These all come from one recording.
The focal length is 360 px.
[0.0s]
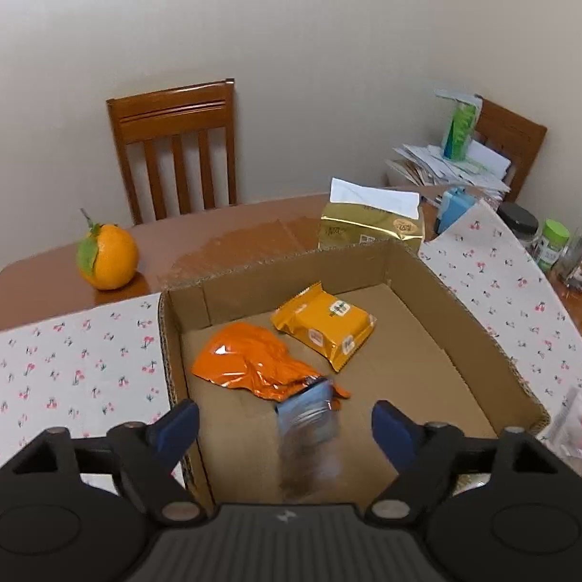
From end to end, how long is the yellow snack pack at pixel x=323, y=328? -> ~8.1 centimetres
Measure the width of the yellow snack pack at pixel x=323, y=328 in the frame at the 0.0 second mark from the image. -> ~5.6 centimetres
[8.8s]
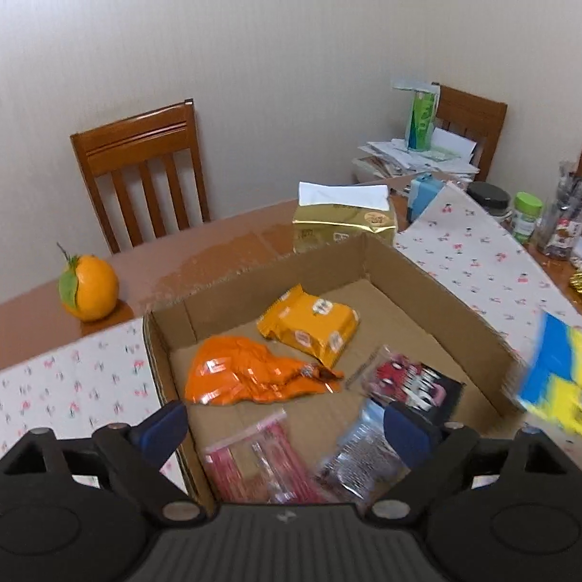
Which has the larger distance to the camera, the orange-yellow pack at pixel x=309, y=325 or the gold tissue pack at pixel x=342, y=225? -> The gold tissue pack
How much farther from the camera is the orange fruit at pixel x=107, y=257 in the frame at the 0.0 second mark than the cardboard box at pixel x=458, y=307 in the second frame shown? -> 8.7 centimetres
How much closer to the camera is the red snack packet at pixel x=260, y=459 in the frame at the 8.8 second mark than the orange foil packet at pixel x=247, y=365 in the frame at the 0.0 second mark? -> 6.9 centimetres
